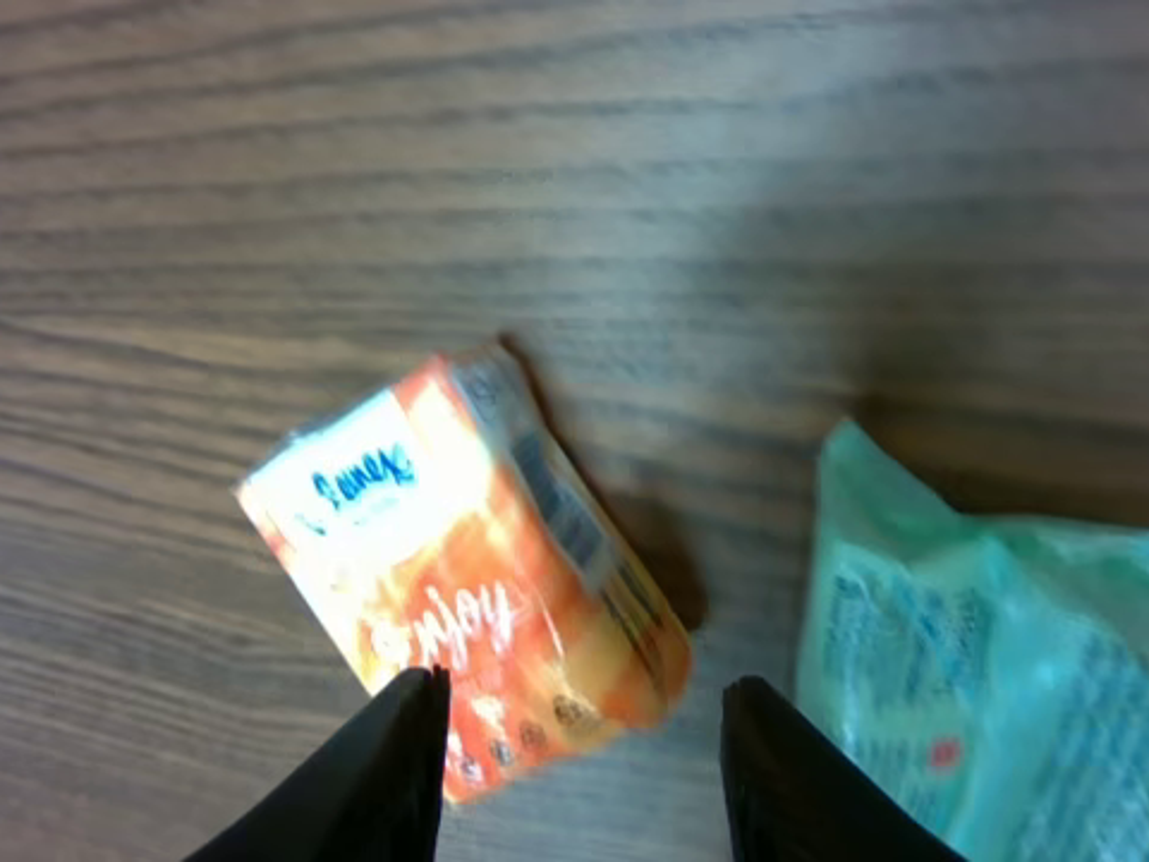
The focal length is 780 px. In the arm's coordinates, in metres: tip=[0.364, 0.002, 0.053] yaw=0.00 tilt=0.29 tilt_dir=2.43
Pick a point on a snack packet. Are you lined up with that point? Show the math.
Snack packet: at (434, 525)
Going straight down, the gripper lands at: (644, 557)
Offset right in the image ≈ -0.030 m
Offset up in the image ≈ 0.012 m
Image right, in the arm's axes = (cos(yaw), sin(yaw)) = (cos(0.00), sin(0.00)) = (1.000, 0.000)
Image up, in the arm's axes = (-sin(yaw), cos(yaw)) = (0.000, 1.000)
Move = offset right * image right + offset up * image up = -0.030 * (1.000, 0.000) + 0.012 * (0.000, 1.000) = (-0.030, 0.012) m
Target = tip + move = (0.364, 0.002) + (-0.030, 0.012) = (0.334, 0.014) m
Length of the move = sqrt((-0.030)^2 + 0.012^2) = 0.032 m
Lined up (within 0.02 m)? 0.032 >= 0.02, so no
